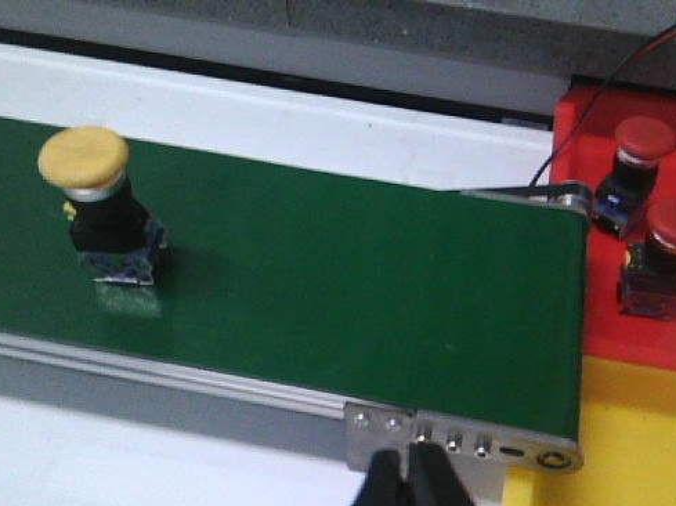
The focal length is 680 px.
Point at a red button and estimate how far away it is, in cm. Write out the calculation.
Pixel: (647, 138)
Edge pixels: (615, 138), (675, 138)
Apparent size = 675 - 615 = 60 px
Physical size ≈ 3.6 cm
Depth = focal length · physical size / apparent size = 680 · 3.6 / 60 = 40.8 cm
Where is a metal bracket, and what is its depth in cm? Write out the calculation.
Pixel: (376, 427)
Edge pixels: (347, 436), (567, 438)
Apparent size = √((567 - 347)² + (438 - 436)²) = 220 px
Physical size ≈ 10.8 cm
Depth = focal length · physical size / apparent size = 680 · 10.8 / 220 = 33.4 cm
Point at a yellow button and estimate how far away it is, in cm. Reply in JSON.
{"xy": [82, 158], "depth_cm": 30.5}
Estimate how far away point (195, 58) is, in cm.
58.4
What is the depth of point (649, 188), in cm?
46.1
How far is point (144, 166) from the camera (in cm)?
41.1
